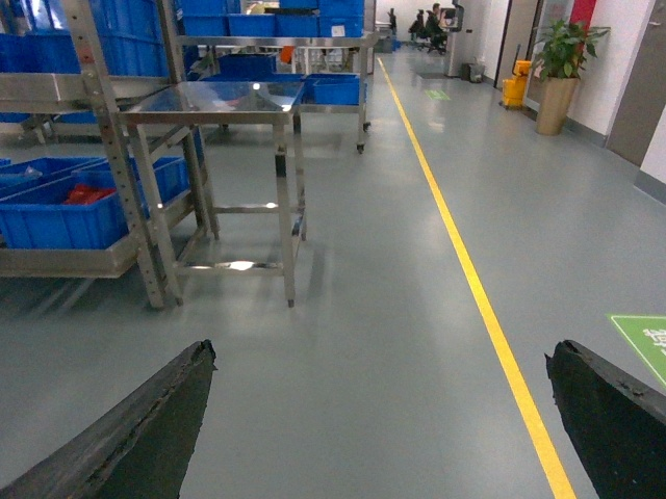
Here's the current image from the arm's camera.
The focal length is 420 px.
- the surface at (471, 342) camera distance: 155.6 cm
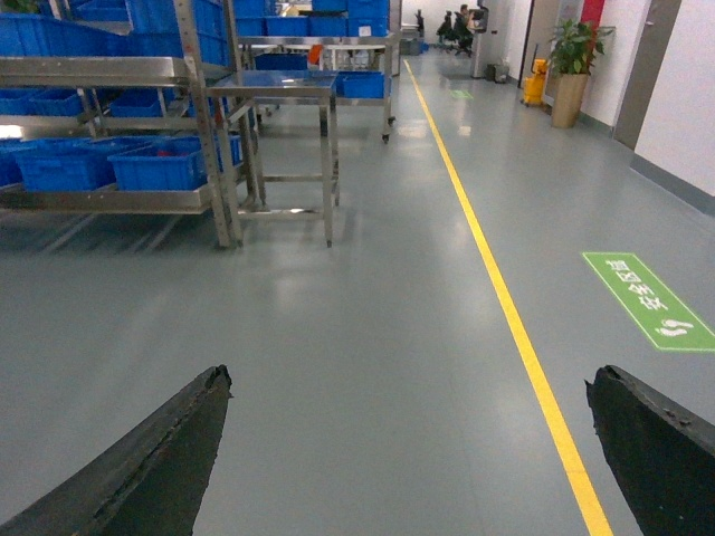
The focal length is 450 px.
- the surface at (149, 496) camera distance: 6.8 cm
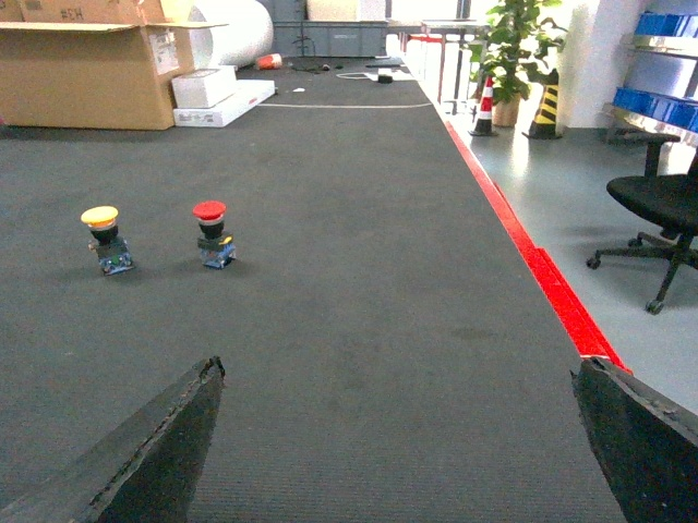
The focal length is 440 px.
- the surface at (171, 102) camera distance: 118.0 cm
